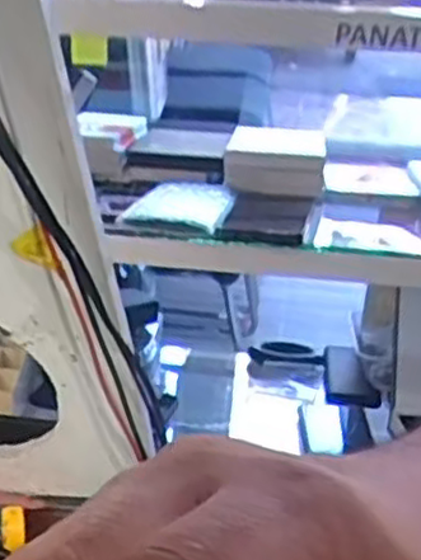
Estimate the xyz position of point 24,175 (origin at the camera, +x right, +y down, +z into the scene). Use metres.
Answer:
(-0.090, -0.050, 0.415)

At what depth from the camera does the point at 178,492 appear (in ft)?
0.515

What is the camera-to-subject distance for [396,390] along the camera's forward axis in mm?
976

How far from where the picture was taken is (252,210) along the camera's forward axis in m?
0.894

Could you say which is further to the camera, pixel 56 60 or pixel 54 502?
pixel 54 502

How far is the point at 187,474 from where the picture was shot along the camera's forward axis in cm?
16.2

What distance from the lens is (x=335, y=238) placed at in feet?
3.055

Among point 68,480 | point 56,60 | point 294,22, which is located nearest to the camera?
point 56,60

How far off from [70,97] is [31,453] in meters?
0.243

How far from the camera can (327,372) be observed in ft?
3.665

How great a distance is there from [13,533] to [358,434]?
0.597m

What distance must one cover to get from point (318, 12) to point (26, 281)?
29.2 centimetres

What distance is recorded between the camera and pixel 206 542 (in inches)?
5.09

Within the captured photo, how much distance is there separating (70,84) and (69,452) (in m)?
0.240

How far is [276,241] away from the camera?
28.81 inches

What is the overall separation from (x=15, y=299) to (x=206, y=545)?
0.390 meters

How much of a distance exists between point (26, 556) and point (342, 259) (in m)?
0.633

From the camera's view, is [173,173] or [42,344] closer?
[42,344]

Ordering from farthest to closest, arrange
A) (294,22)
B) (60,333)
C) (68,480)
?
(294,22) → (68,480) → (60,333)

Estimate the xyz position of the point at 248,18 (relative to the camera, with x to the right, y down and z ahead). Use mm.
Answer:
(27, -188, 643)

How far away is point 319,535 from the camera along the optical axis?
0.152 meters

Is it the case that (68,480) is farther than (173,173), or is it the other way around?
(173,173)

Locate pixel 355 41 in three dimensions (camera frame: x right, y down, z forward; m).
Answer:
(0.101, -0.166, 0.624)
